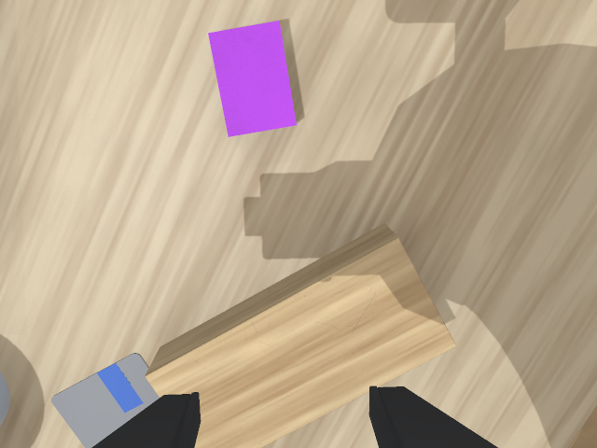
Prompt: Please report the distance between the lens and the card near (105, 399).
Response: 26.3 cm

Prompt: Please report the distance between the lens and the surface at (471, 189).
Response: 24.6 cm

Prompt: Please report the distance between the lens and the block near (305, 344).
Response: 22.8 cm

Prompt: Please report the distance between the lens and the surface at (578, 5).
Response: 22.9 cm

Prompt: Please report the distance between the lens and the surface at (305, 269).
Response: 24.7 cm

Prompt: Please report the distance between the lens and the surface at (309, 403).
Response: 23.4 cm

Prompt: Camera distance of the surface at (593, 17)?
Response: 23.1 cm

